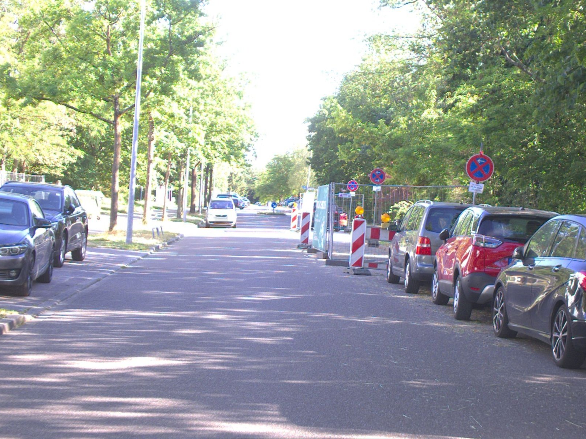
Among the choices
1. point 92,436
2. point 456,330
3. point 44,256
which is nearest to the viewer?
point 92,436

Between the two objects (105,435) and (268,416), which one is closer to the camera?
(105,435)

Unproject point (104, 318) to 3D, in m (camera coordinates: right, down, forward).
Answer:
(-2.34, 1.23, 15.63)

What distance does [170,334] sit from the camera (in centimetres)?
1398

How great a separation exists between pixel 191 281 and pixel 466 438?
1452 centimetres

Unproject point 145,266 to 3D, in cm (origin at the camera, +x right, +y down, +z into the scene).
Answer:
(-320, 100, 2722)

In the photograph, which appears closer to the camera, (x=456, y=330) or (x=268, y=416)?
(x=268, y=416)

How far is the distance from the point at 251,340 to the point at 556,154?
566 inches

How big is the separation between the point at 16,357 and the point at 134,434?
12.8ft

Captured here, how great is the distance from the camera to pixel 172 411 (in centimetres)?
911

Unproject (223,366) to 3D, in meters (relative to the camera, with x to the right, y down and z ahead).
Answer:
(-0.64, 1.34, 11.54)

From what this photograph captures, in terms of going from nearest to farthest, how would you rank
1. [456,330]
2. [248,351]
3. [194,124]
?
[248,351] < [456,330] < [194,124]

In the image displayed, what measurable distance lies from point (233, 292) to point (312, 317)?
3940mm

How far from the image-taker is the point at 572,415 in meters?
9.52

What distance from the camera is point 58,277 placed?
66.9 ft

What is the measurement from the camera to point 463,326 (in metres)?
16.3

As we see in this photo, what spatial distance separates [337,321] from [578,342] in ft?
14.4

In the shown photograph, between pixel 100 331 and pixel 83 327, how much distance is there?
43cm

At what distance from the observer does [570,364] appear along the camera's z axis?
40.3 feet

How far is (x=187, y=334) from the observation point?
14.0 m

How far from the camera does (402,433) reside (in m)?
8.37

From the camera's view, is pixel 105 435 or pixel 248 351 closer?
pixel 105 435

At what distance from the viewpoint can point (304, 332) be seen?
14600mm
